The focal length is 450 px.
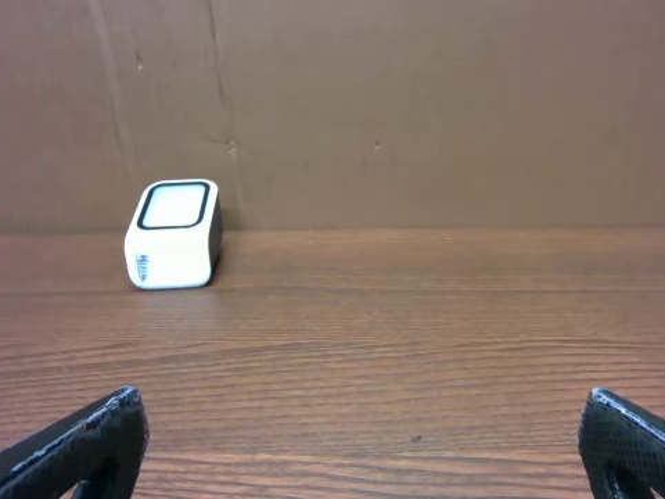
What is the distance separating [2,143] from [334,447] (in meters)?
0.62

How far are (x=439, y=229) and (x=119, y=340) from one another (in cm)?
41.5

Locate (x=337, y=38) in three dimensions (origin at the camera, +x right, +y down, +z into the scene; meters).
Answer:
(0.007, -0.252, 0.533)

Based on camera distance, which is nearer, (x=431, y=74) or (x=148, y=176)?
(x=431, y=74)

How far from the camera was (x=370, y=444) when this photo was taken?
307 millimetres

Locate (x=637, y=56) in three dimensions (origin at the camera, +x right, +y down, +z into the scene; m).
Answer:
(0.365, -0.231, 0.508)

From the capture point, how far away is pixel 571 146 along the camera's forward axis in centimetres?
56.2

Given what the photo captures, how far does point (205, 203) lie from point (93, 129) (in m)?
0.21

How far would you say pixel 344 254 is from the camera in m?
0.57

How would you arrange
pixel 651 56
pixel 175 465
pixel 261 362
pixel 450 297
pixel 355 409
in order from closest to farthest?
pixel 175 465 → pixel 355 409 → pixel 261 362 → pixel 450 297 → pixel 651 56

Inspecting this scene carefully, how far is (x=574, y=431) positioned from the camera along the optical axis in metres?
0.30

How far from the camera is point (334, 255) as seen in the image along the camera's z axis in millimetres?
565

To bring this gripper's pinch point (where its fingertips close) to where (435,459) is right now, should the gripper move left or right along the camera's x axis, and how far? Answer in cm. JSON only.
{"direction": "right", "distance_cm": 6.2}

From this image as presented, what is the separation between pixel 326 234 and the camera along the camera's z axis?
0.62 meters

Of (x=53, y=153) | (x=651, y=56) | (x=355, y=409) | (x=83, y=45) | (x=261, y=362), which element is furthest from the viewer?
(x=53, y=153)

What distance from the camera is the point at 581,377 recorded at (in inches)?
13.70

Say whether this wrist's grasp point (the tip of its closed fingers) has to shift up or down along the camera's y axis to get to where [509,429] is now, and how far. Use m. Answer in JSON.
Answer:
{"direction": "down", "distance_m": 0.092}

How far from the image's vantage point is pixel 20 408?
35.9cm

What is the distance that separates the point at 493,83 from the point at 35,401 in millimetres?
566

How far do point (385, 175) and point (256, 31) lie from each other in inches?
9.31

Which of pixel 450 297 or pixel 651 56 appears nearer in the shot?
pixel 450 297

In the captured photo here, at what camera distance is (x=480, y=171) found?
587 millimetres

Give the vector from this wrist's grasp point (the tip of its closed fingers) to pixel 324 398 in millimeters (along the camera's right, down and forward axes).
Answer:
(-11, 80, 253)

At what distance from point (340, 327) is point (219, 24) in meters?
0.39

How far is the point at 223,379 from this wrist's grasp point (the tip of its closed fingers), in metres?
0.30

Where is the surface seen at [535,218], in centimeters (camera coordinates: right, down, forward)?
(28.4, -4.4, 60.9)

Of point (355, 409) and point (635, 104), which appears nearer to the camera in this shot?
point (355, 409)
